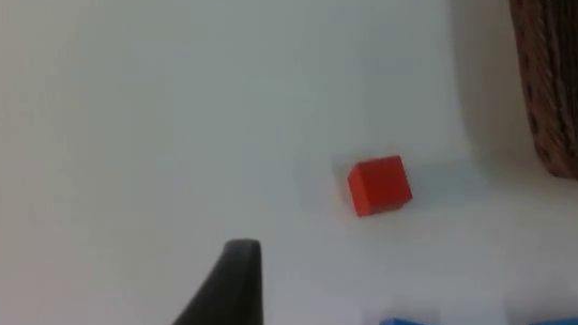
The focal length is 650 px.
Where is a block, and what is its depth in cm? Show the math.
Pixel: (379, 187)
Edge pixels: (351, 191), (406, 179)
Apparent size = sqrt((406 - 351)^2 + (191 - 179)^2) = 56 px
Physical size: about 3.5 cm
Distance = focal length * physical size / apparent size = 650 * 3.5 / 56 = 40.6 cm
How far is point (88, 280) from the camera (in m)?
0.387
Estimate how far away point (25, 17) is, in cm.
44.7
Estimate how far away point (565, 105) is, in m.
0.412
